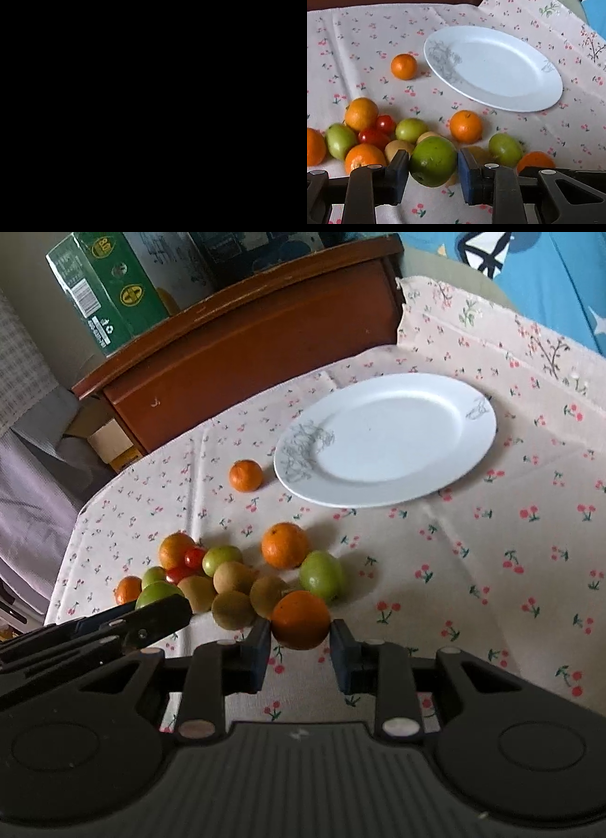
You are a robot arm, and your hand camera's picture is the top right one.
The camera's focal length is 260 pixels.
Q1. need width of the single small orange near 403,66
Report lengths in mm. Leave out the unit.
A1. 32

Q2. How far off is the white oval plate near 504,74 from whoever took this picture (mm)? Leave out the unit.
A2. 350

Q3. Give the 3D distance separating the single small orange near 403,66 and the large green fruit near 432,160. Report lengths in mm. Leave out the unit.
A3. 171

